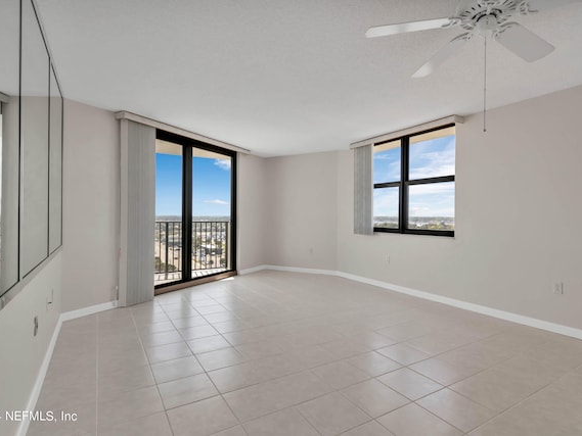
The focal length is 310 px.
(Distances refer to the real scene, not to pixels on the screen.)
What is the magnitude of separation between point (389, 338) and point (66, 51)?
3.73 meters

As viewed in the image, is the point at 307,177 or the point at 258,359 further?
the point at 307,177

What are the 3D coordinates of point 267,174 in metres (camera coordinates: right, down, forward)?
(-0.51, -0.96, 6.67)

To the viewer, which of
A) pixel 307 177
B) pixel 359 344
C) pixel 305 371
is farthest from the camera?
pixel 307 177

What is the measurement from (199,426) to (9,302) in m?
1.16

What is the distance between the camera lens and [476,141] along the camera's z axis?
3.88 metres

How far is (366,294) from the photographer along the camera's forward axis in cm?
463

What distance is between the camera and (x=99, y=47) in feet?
7.67

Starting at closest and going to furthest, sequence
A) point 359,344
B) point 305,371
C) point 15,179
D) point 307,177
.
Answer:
1. point 15,179
2. point 305,371
3. point 359,344
4. point 307,177

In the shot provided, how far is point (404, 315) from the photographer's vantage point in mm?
3699

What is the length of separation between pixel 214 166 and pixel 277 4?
422cm

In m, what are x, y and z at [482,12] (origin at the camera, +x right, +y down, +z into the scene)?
(1.07, -1.15, 1.70)

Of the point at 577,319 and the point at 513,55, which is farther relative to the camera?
the point at 577,319

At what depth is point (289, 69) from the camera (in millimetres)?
2673

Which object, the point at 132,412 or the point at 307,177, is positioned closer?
the point at 132,412

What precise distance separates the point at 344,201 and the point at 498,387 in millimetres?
4102

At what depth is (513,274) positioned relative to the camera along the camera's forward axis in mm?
3501

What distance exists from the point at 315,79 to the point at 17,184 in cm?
236

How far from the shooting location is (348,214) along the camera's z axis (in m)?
5.85

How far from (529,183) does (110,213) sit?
4.92 meters

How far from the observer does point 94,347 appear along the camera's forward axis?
2718 mm

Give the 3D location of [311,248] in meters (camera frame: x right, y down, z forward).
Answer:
(0.42, 0.63, 6.28)

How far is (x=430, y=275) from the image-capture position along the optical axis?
4.38 m
